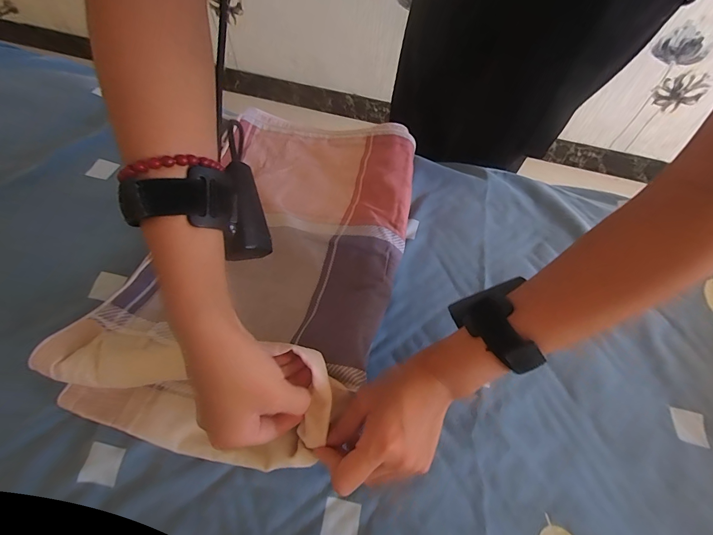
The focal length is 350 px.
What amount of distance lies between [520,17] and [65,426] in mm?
611

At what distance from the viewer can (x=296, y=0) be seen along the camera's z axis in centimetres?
100.4

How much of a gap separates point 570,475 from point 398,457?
7.28 inches

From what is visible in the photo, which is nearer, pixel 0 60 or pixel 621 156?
pixel 0 60

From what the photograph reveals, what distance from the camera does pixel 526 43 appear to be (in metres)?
0.400

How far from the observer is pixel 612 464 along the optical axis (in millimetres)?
312

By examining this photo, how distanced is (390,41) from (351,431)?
4.001 feet

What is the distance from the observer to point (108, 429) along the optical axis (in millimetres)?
301

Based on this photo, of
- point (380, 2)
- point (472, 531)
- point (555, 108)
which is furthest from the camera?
point (380, 2)

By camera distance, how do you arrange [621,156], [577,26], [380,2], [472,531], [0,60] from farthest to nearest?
[621,156]
[380,2]
[0,60]
[577,26]
[472,531]

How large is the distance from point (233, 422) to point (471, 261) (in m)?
0.307

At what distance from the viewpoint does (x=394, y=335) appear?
0.366 m

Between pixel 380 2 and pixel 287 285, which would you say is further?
pixel 380 2

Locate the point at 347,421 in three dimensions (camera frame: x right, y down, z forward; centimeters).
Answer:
(-0.6, 11.7, 26.7)

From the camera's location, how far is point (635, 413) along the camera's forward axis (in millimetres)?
338

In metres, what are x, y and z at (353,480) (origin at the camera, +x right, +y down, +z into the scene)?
(-0.002, 0.139, 0.229)

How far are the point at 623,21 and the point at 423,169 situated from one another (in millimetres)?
243

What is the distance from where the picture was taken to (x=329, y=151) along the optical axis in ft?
1.541

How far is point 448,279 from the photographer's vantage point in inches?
15.86

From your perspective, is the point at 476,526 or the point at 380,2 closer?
the point at 476,526

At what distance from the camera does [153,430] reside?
0.968 ft

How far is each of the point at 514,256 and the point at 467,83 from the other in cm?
25.8

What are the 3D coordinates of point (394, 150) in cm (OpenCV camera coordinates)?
(4.7, -14.6, 43.8)
